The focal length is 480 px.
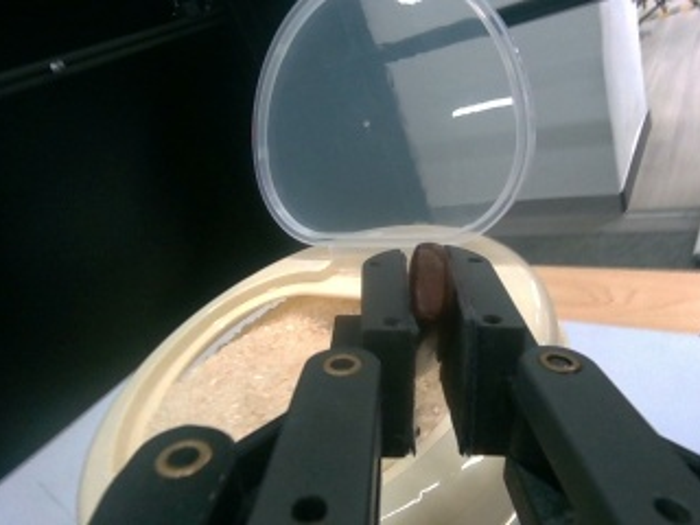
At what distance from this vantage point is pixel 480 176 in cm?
19.1

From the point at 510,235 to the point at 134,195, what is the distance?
1.306 m

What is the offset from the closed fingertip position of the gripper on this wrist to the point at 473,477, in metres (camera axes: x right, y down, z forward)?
(0.017, 0.049, 0.013)

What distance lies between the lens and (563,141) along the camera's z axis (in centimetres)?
166.9

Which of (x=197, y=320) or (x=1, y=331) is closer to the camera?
(x=197, y=320)

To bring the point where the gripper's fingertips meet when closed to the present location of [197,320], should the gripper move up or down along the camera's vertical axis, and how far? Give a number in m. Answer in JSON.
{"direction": "down", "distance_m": 0.023}

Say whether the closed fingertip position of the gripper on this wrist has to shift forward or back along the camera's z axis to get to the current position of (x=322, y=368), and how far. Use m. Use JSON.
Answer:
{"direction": "back", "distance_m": 0.041}

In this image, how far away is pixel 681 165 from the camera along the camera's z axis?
1.797 meters

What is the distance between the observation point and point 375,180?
9.25 inches

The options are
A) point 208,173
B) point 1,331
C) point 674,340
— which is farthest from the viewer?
point 208,173

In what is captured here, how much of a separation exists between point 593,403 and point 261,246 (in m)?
1.473

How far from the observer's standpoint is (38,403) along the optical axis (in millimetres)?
1069

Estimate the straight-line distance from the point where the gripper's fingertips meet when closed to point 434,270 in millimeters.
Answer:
17

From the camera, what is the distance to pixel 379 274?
102 mm

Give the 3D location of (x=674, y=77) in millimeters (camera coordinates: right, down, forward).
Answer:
(1815, -1035, 2530)

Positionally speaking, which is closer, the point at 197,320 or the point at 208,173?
the point at 197,320

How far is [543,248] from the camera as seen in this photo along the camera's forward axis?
1672 mm

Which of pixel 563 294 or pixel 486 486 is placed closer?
pixel 486 486

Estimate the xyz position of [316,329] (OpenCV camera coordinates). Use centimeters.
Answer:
(-1.7, 3.5, 25.0)

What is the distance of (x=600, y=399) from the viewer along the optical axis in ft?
0.199

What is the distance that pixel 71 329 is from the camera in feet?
3.640

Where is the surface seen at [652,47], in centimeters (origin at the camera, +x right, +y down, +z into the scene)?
(204.7, -145.8, 306.9)

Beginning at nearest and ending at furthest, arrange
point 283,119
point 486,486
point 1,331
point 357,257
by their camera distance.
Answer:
point 486,486 → point 357,257 → point 283,119 → point 1,331

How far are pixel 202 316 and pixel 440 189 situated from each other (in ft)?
0.474

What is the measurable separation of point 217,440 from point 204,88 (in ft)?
4.670

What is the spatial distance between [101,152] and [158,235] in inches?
9.27

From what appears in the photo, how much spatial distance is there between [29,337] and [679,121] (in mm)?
2579
